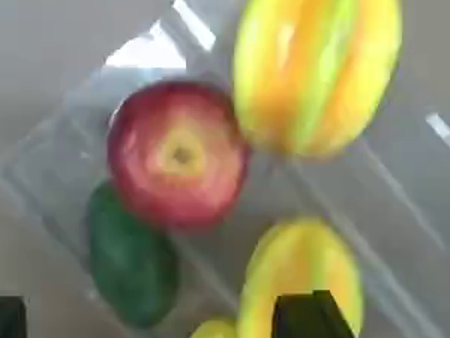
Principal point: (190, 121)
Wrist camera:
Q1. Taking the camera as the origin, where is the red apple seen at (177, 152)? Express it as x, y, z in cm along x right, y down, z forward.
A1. (-0.6, 1.5, 28.7)

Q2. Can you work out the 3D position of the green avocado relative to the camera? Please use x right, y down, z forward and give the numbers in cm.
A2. (-3.6, 9.1, 36.8)

